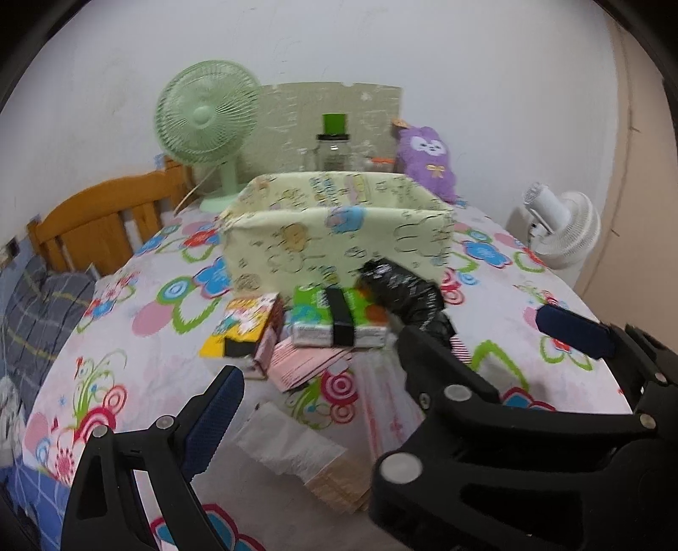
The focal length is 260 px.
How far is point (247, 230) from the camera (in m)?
0.182
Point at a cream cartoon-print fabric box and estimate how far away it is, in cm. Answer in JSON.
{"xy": [339, 237], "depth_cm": 19.7}
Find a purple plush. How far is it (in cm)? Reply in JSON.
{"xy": [428, 161], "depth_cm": 52.1}
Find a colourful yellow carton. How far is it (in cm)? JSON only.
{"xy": [245, 326], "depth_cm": 18.8}
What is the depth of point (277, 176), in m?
0.296
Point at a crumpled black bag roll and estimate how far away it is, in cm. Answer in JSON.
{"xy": [403, 296], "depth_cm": 18.6}
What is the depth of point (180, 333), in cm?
21.6
